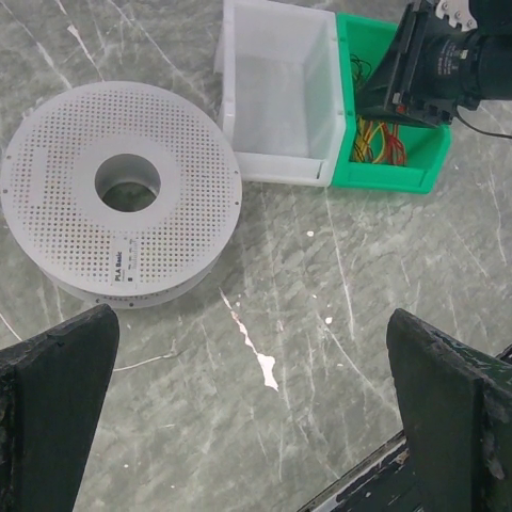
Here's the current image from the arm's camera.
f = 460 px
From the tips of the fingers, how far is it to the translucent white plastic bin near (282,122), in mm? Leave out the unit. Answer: 418
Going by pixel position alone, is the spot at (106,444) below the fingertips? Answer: yes
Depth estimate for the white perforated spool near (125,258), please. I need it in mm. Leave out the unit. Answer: 378
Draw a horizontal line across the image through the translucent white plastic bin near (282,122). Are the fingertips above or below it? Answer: below
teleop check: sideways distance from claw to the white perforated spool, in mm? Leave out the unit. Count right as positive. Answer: -114
